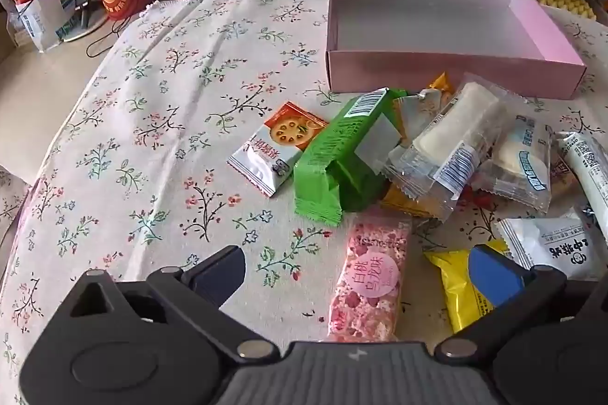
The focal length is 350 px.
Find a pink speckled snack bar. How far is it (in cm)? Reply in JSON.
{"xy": [363, 314], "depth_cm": 17.6}
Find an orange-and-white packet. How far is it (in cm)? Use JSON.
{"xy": [267, 159], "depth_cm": 25.0}
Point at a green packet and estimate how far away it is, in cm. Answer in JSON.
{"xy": [337, 176], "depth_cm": 20.1}
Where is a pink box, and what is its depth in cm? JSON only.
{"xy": [401, 27], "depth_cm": 37.6}
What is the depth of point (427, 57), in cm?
27.4
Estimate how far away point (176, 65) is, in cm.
34.9
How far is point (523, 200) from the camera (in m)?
0.194
